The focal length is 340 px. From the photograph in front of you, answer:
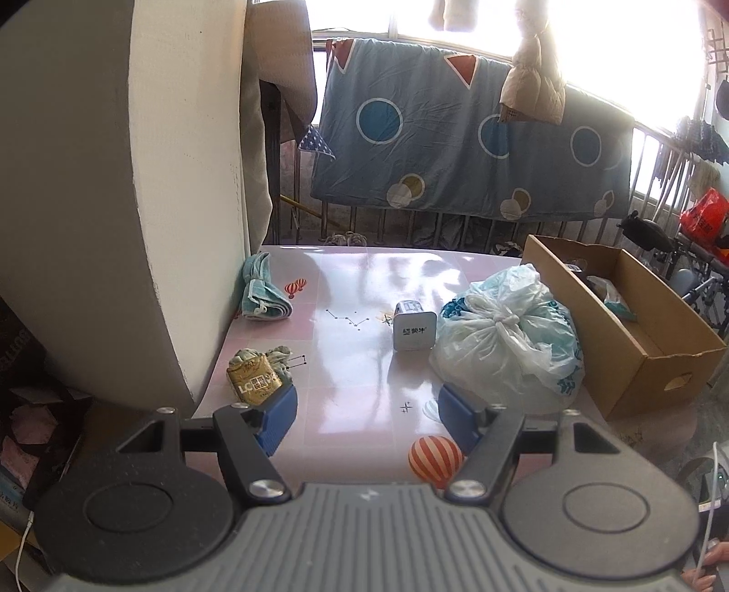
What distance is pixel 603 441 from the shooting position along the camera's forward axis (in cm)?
6.8

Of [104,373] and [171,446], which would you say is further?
[104,373]

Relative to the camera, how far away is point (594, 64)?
3.946 ft

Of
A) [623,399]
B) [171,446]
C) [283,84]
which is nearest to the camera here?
[171,446]

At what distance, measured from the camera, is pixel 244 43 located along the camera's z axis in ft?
1.40

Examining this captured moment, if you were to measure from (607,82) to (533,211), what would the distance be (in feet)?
3.30

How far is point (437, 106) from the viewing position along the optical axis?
130.3cm

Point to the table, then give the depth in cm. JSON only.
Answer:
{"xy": [356, 364], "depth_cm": 45.5}

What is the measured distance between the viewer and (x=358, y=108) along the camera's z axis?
1.32m

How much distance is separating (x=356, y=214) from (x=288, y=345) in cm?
134.4

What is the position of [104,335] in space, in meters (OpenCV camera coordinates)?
(-0.327, 0.032, 0.323)

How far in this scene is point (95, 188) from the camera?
22.2 cm

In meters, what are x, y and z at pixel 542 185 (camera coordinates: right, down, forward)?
(0.878, -0.626, 1.471)

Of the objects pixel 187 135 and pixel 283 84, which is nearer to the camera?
pixel 187 135

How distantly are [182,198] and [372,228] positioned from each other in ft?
4.87

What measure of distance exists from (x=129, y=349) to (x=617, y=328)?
616 mm

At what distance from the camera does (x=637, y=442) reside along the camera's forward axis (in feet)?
1.08

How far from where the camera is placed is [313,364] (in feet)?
1.47
